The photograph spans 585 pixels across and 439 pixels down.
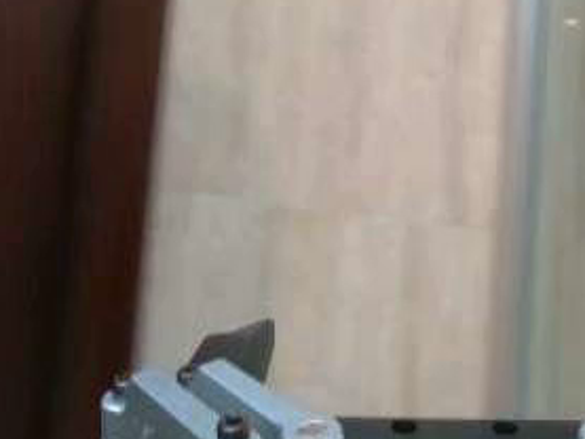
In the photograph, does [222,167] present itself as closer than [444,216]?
Yes

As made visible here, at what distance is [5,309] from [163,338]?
190 mm

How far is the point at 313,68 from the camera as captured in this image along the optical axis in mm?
889

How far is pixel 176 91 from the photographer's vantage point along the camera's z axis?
0.837 metres

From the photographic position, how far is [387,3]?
0.920 m

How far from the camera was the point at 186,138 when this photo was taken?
84.2 cm

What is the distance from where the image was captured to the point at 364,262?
35.99 inches

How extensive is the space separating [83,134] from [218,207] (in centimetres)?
16.8

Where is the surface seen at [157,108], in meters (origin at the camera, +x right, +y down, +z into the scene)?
(-0.154, -0.099, 0.826)

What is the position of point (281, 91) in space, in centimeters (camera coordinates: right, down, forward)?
(-1.1, -12.3, 87.7)

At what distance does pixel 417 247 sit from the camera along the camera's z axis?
93.8cm

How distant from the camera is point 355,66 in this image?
2.976 ft

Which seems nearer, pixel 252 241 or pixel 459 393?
pixel 252 241

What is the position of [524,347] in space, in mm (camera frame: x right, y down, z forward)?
(330, 137, 955)

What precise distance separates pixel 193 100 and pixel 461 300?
0.422 metres

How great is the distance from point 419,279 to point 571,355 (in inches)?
9.08

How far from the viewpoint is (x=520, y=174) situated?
96.5 cm

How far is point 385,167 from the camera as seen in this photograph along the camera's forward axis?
3.023 feet

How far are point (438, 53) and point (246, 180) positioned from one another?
1.007 ft

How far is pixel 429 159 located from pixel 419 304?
15.1 centimetres

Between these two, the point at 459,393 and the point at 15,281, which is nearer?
the point at 15,281
